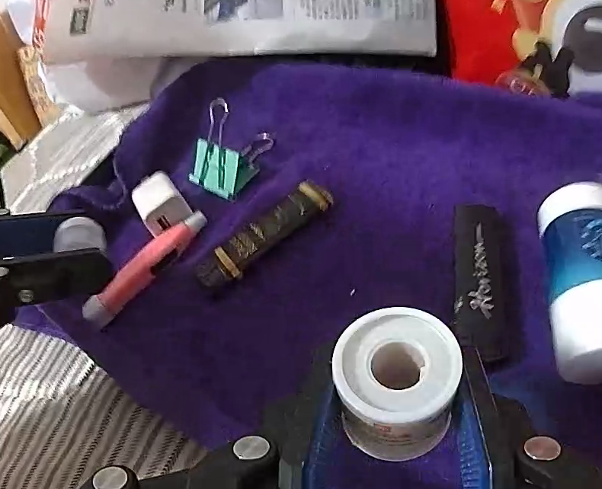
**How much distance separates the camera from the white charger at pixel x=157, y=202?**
24.9 cm.

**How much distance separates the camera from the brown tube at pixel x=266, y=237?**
23.0 cm.

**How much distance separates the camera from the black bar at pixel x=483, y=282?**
17.7 cm.

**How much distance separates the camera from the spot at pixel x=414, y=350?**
10.0 cm.

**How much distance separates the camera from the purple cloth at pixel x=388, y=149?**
25.5 cm.

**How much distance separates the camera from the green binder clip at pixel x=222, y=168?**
26.9 cm.

